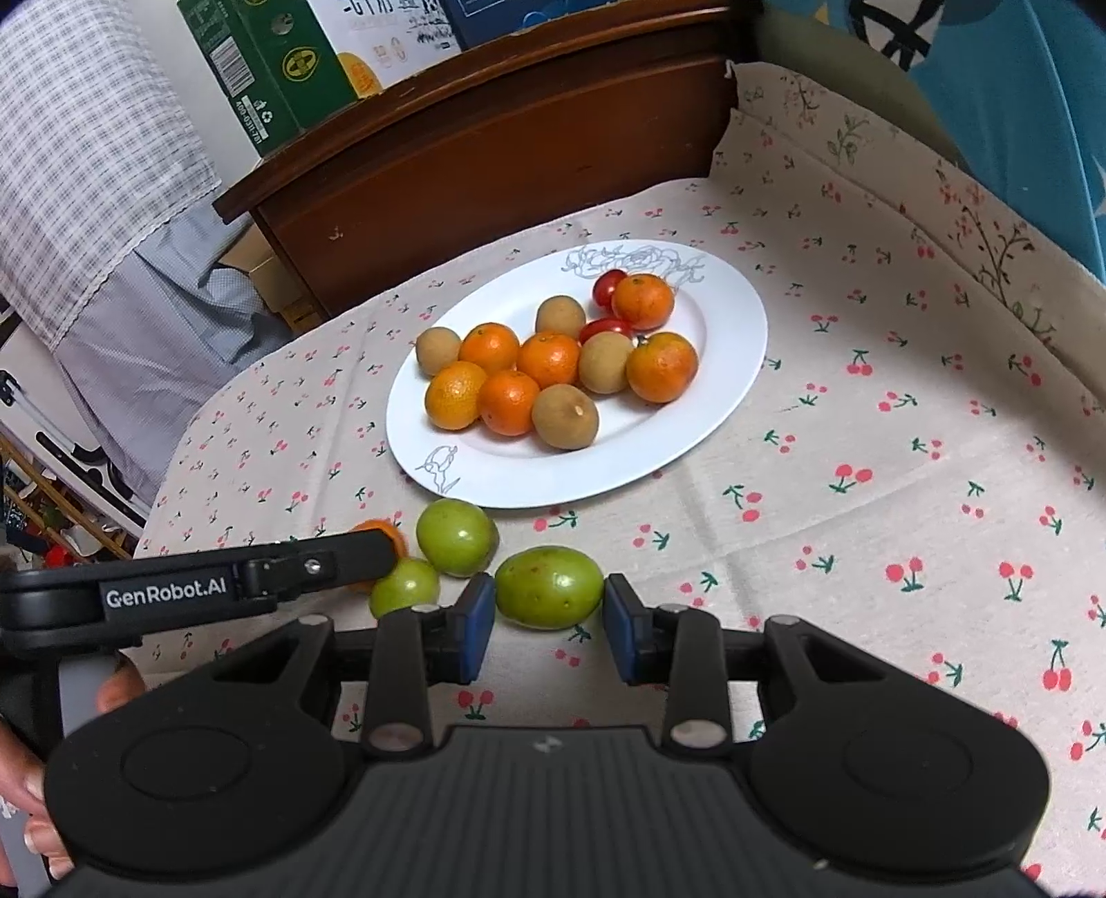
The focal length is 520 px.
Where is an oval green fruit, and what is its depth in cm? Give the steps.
Pixel: (547, 587)
Edges: (549, 546), (549, 628)
Apparent size = 628 - 546 = 82 px
Real size ~ 2.4 cm
Depth = focal length * real size / apparent size = 520 * 2.4 / 82 = 15.2 cm
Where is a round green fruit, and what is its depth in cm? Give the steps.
Pixel: (458, 537)
Edges: (418, 519), (492, 556)
Apparent size = sqrt((492 - 418)**2 + (556 - 519)**2) = 83 px
Real size ~ 3.2 cm
Depth = focal length * real size / apparent size = 520 * 3.2 / 83 = 20.0 cm
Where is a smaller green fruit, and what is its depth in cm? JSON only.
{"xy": [413, 581], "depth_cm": 17.9}
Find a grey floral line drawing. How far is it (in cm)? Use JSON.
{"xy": [589, 263], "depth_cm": 31.1}
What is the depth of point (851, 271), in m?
0.235
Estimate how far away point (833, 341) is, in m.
0.213
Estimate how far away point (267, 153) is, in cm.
33.4
